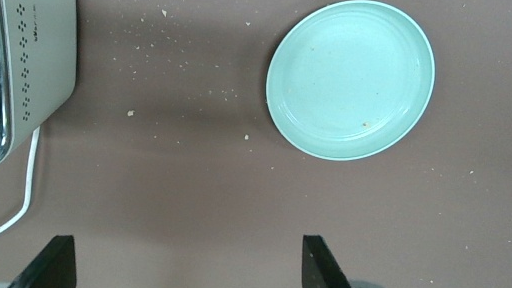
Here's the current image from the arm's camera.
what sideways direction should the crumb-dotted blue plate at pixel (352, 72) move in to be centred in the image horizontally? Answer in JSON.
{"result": "left"}
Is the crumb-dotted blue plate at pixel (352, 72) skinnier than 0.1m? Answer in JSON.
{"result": false}
